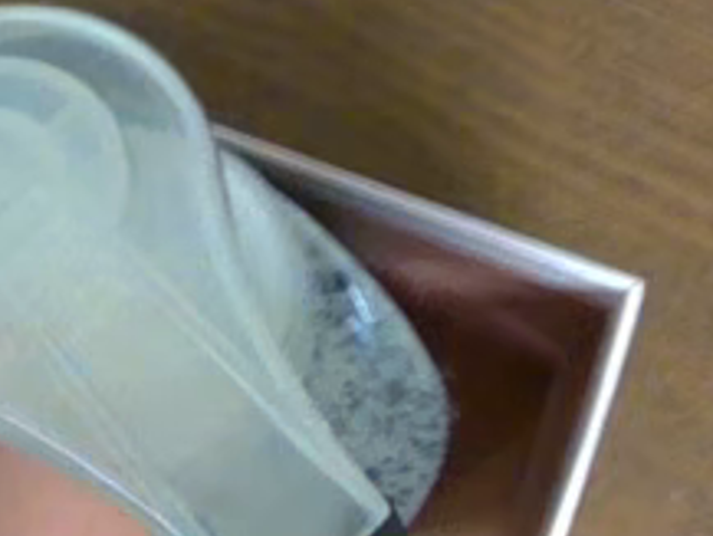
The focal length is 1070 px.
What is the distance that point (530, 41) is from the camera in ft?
0.865

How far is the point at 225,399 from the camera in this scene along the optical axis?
84 mm

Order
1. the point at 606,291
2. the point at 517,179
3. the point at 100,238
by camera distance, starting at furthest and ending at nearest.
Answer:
the point at 517,179
the point at 606,291
the point at 100,238

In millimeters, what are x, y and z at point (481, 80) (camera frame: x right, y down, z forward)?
(30, -46, 262)

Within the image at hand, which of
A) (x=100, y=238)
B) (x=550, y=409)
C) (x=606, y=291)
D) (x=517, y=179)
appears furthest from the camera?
(x=517, y=179)

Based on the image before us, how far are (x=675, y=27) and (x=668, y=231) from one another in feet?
0.168

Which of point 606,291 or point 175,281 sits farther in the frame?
point 606,291

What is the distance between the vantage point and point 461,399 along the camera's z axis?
0.794 feet

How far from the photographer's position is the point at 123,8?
269 mm

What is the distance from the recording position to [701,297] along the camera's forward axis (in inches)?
9.82

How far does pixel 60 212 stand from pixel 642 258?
19.0 centimetres

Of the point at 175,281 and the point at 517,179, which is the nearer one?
the point at 175,281

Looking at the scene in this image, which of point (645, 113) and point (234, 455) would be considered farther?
point (645, 113)

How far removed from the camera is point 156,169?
0.279 ft

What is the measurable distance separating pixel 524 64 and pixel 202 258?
192 mm

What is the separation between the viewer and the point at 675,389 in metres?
0.245

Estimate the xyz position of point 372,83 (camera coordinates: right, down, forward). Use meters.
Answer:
(0.004, -0.046, 0.262)

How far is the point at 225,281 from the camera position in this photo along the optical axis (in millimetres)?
85

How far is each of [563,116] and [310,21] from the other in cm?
6.6

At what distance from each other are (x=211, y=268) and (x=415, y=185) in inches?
6.89

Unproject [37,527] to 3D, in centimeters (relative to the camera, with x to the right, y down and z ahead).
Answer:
(-7.3, 5.9, 24.2)

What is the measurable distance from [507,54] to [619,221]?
0.048 m

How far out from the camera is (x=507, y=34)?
0.264m
